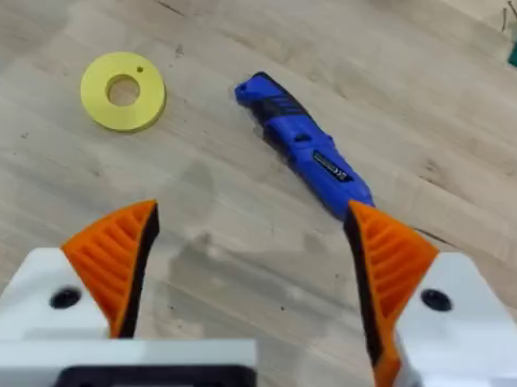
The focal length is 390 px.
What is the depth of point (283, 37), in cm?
47.8
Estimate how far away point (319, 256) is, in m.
0.450
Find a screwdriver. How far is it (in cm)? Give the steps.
Pixel: (301, 145)
Edge pixels: (287, 160), (322, 131)
Apparent size = √((322 - 287)² + (160 - 131)²) = 45 px
Physical size ≈ 5.0 cm
Depth = focal length × physical size / apparent size = 390 × 5.0 / 45 = 43.3 cm
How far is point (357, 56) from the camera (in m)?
0.487
